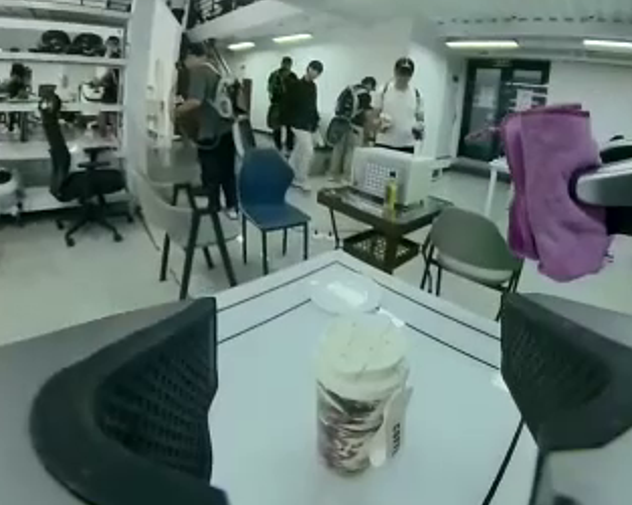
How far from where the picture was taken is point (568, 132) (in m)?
0.17

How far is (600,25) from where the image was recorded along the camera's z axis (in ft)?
8.42

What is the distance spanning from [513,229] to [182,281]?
1.73 meters

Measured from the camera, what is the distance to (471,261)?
1466 millimetres

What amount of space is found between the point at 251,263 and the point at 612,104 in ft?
22.79

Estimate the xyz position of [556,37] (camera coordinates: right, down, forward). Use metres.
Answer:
(4.032, -3.365, 3.246)

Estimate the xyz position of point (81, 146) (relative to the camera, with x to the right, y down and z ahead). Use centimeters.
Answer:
(-227.6, -84.0, 251.1)

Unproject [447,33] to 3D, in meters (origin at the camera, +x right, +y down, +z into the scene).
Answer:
(2.504, -4.140, 4.480)

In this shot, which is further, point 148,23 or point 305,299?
point 148,23

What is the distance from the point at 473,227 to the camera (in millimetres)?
1370

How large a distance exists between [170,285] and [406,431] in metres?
2.00

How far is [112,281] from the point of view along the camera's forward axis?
2.04m

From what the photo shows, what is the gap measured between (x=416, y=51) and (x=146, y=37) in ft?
14.38

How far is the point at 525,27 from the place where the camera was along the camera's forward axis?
135.61 inches

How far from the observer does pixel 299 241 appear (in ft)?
9.29

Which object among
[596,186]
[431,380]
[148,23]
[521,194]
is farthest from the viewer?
[148,23]

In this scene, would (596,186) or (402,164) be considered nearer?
(596,186)

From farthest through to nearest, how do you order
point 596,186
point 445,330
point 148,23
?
point 148,23 > point 445,330 > point 596,186

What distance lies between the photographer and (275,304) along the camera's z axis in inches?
26.38

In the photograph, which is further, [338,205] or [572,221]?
[338,205]

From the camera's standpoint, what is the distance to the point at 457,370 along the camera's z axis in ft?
1.69

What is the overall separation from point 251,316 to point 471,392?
1.369 ft

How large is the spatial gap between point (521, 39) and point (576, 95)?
1.82 metres
